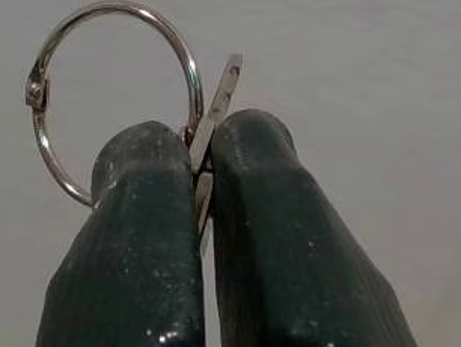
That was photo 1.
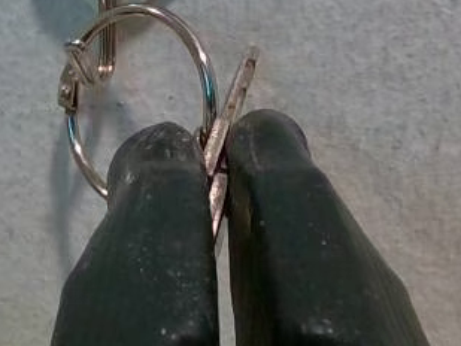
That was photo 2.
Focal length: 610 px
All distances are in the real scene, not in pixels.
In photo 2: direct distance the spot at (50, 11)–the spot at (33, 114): 3cm
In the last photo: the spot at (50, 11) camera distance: 14cm
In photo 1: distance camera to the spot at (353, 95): 31cm
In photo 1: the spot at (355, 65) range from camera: 30cm
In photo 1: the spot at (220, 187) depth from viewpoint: 8cm
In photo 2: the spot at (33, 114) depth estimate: 15cm
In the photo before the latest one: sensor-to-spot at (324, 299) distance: 6cm
